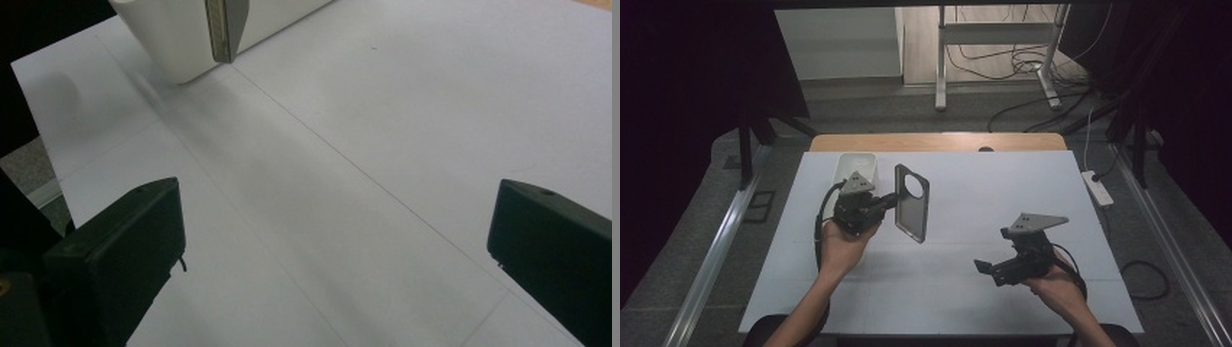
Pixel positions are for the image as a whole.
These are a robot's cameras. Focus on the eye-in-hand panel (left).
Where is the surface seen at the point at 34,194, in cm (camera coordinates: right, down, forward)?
(-102.1, 8.1, 117.0)

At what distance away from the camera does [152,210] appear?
7.4 centimetres

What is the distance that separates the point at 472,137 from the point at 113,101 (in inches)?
13.96

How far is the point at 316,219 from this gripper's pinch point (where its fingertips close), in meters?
0.118

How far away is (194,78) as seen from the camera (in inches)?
13.29

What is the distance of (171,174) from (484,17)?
1.148 feet

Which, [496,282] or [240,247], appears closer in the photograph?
[496,282]

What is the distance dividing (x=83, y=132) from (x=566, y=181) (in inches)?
16.58

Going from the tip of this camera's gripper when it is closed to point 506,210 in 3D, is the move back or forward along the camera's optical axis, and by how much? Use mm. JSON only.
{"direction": "back", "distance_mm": 28}

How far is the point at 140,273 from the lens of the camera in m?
0.069

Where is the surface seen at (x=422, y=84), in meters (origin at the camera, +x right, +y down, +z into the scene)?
(0.107, -0.081, 0.286)

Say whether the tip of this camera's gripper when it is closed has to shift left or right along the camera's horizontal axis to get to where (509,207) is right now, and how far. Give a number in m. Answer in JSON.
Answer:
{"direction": "right", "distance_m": 0.046}

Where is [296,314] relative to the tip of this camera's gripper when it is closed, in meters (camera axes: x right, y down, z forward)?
(-0.014, 0.081, 0.081)

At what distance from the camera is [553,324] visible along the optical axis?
0.562ft

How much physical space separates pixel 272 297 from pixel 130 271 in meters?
0.148

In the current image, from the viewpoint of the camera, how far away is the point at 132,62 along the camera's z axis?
0.372 m

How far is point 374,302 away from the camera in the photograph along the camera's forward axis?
7.49 inches

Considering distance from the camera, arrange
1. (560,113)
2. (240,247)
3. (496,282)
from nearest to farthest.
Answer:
(496,282) < (240,247) < (560,113)

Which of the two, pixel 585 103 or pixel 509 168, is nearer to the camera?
pixel 509 168

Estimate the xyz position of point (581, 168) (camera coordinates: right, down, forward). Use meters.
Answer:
(0.193, -0.003, 0.219)

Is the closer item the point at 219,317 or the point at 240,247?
the point at 219,317

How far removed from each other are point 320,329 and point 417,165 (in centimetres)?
13.6

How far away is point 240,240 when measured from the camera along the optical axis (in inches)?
8.90

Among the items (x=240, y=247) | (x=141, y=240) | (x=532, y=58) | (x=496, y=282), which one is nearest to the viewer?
(x=141, y=240)

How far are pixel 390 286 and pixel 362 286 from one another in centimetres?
1.7

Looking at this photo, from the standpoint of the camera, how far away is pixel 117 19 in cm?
43.4

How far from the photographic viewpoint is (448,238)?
8.06 inches
